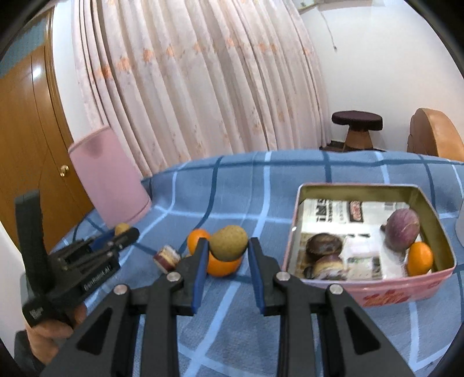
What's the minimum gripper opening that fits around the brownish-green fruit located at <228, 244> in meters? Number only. 0.026
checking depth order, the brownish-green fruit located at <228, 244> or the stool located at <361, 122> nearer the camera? brownish-green fruit
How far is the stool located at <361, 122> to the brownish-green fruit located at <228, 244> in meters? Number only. 1.935
